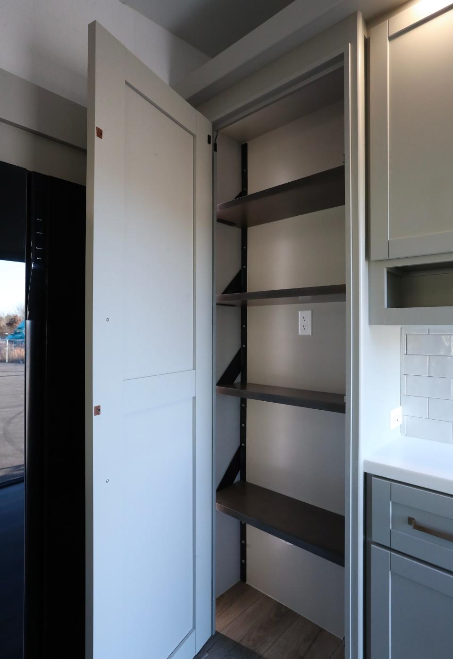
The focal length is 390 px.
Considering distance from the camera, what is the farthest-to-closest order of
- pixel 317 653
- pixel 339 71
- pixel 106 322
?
pixel 317 653 > pixel 339 71 > pixel 106 322

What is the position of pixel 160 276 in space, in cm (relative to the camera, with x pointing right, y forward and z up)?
(-24, 141, 19)

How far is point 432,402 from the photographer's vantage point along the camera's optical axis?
1.56 metres

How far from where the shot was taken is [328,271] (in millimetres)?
1829

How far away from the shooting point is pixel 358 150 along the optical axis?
1.30m

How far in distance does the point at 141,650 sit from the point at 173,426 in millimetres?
751

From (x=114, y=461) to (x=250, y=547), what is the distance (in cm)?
133

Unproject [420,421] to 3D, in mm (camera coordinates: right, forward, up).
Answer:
(796, 1585, -377)

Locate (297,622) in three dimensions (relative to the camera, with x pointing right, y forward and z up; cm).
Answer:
(34, 186, -141)

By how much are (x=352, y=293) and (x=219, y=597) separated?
5.76 feet

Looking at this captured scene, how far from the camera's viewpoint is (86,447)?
112 cm

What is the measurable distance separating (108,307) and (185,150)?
0.78 metres

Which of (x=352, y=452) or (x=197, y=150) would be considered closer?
(x=352, y=452)

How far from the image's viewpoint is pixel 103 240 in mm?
1146

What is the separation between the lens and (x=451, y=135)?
1.16 metres

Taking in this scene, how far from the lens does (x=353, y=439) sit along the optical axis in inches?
51.3

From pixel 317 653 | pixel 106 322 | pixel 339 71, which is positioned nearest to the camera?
pixel 106 322

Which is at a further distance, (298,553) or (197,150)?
(298,553)

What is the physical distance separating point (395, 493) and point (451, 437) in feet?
1.47

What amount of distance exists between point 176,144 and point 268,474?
165 centimetres

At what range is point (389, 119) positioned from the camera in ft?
4.22

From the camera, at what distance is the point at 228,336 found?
2086 millimetres
